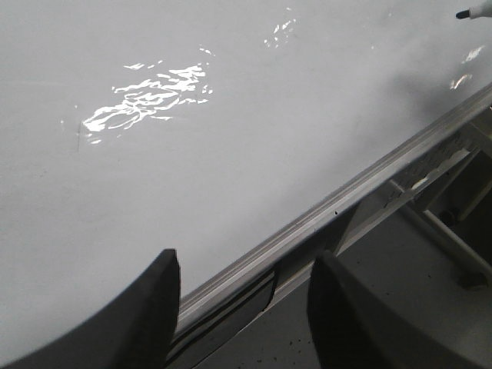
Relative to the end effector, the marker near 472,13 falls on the right.
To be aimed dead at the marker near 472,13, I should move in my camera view up.
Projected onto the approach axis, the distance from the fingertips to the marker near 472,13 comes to 157 millimeters.
